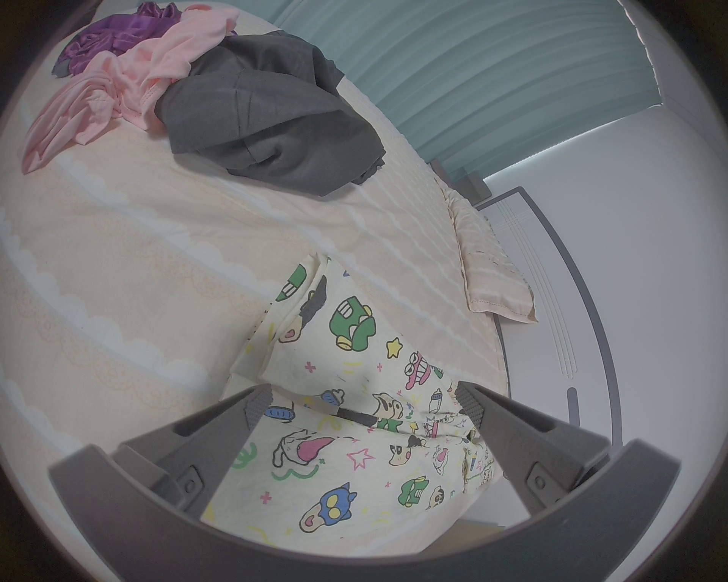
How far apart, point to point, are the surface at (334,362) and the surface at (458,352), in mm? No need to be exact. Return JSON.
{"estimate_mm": 333}
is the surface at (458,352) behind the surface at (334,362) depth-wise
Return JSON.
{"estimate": true}
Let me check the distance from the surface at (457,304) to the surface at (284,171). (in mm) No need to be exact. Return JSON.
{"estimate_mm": 457}
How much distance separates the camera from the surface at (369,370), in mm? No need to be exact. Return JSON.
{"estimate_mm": 172}
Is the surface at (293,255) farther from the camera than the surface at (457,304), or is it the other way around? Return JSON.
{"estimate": "surface at (457,304)"}
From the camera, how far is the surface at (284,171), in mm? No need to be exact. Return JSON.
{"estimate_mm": 164}
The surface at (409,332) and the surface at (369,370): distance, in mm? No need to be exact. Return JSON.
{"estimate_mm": 113}
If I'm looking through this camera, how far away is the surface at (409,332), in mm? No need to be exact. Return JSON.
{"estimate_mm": 267}
